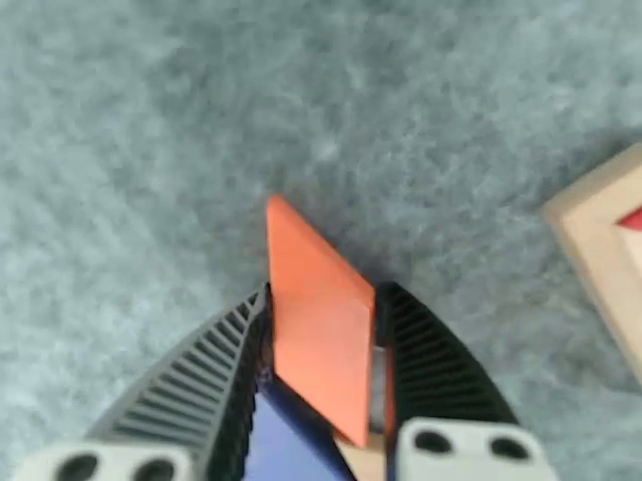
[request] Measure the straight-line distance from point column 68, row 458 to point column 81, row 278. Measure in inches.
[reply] 2.2
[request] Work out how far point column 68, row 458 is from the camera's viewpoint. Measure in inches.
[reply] 2.7
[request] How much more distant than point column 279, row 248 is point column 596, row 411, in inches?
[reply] 1.1
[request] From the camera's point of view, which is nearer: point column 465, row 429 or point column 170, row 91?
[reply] point column 465, row 429
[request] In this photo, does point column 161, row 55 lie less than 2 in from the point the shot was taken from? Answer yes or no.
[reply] No
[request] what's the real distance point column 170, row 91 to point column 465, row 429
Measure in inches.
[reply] 3.4
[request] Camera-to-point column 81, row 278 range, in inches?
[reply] 4.5
